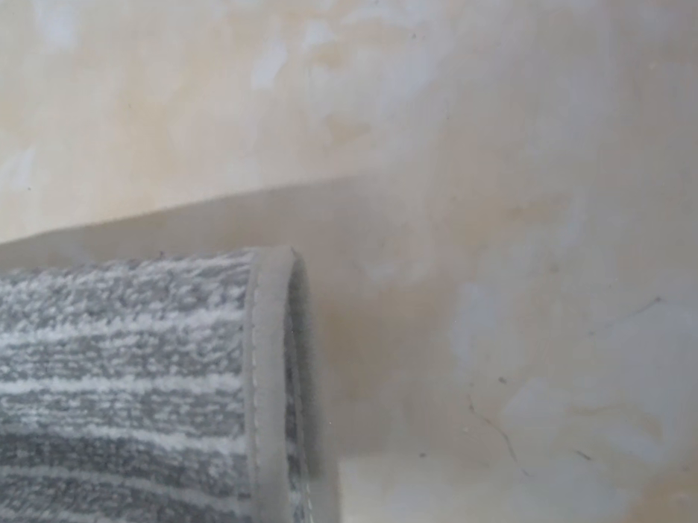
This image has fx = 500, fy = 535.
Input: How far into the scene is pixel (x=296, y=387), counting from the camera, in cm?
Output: about 12.6 cm
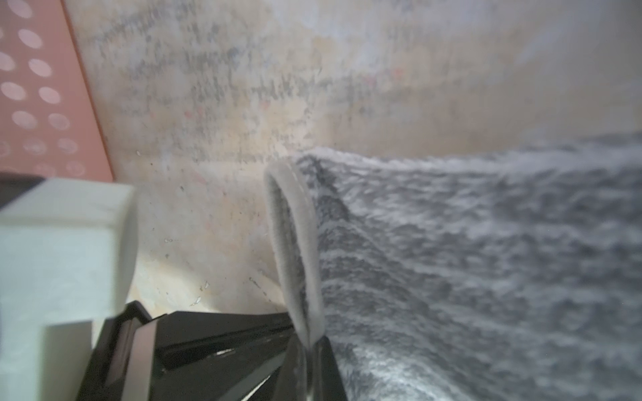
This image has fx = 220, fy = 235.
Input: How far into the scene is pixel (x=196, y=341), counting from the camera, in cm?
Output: about 10.2 cm
